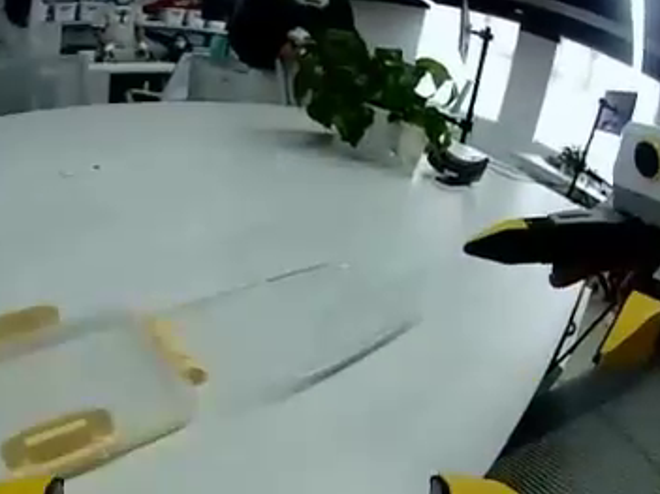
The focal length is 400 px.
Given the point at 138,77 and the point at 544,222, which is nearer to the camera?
the point at 544,222

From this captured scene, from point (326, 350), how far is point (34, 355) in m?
0.214

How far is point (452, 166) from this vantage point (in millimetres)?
1047

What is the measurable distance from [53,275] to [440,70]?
86.3 centimetres

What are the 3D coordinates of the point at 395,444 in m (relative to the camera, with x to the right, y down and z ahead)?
(0.046, 0.125, 0.233)

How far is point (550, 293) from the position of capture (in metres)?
0.535

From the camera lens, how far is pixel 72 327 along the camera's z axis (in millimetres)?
239

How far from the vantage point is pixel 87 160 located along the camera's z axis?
0.547 metres

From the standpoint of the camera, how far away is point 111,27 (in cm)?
347.9

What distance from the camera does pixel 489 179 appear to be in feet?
3.954

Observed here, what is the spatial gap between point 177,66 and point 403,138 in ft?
7.820

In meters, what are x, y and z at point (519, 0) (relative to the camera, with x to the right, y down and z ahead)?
(2.703, -3.372, 4.203)

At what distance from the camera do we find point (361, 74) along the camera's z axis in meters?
0.785

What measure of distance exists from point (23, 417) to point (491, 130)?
18.202 ft

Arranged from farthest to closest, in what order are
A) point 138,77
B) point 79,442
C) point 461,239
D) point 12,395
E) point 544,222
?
1. point 138,77
2. point 461,239
3. point 544,222
4. point 12,395
5. point 79,442

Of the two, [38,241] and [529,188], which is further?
[529,188]

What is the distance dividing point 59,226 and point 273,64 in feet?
4.634

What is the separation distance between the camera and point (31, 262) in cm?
28.9

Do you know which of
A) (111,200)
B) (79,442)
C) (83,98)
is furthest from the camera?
(83,98)

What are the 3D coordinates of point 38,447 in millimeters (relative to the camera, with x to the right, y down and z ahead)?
(-135, 92, 132)

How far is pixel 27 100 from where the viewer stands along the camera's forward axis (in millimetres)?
1307

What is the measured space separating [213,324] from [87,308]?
0.101 meters

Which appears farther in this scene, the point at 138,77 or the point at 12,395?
the point at 138,77
